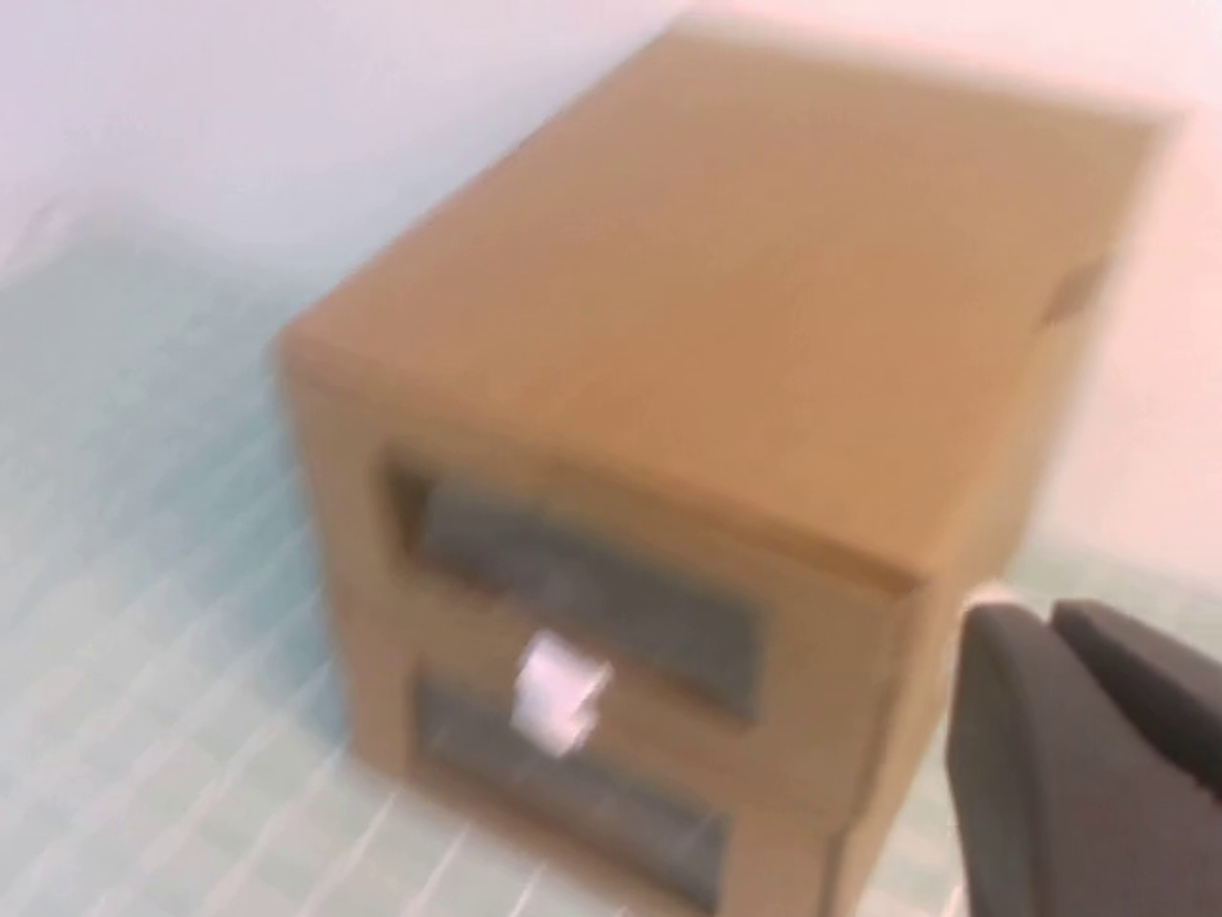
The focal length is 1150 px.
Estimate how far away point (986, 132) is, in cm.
60.4
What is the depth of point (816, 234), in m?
0.54
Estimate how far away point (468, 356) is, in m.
0.48
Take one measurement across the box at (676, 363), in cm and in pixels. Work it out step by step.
True size ≈ 47.2 cm
Endpoints: (513, 832), (790, 38)
Size in pixels = √((790 − 513)² + (832 − 38)²) = 841 px
